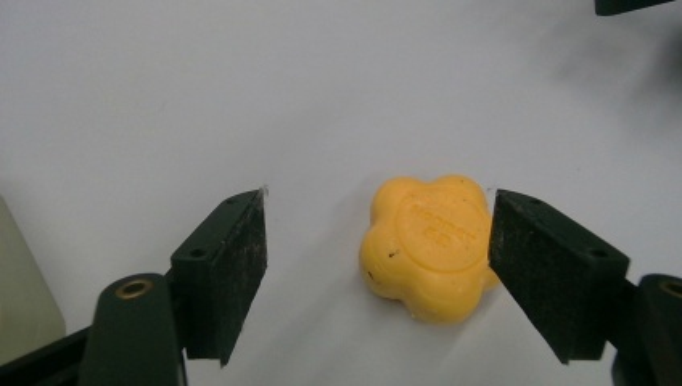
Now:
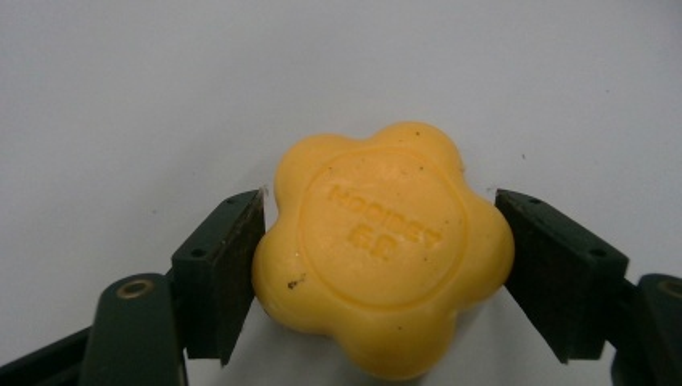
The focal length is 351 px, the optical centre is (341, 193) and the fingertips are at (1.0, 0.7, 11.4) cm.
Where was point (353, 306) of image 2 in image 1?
[423, 271]
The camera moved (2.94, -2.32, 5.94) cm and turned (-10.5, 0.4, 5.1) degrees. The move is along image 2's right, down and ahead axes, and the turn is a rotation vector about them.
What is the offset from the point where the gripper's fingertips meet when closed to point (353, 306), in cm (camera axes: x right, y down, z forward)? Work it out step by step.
Match in image 1: (423, 271)
Lens distortion: small
With the camera's turn undone = (423, 271) rotated by (10.5, -0.4, -5.1) degrees = (422, 198)
Parallax in y = 198 − 306 = -108 px
Pixels from centre = 198 − 193 = 5 px
Depth = (focal length × move down − pixels from centre × move ahead) ÷ parallax = (351 × (-2.32) − 5 × 5.94) ÷ (-108) = (-814.32 − 29.7) ÷ (-108) = -844.02 ÷ (-108) = 7.8 cm
Right of the camera = (x − centre x) × depth ÷ focal length = (353 − 341) × 7.8 ÷ 351 = 0.3 cm
Down from the camera = (y − centre y) × depth ÷ focal length = (306 − 193) × 7.8 ÷ 351 = 2.5 cm
From the fingertips = (right, down, depth) − fingertips = (0.3, 2.5, 7.8) − (1.0, 0.7, 11.4) = (-0.7, 1.8, -3.6) cm
If I closed now, would that point be between the fingertips? maybe
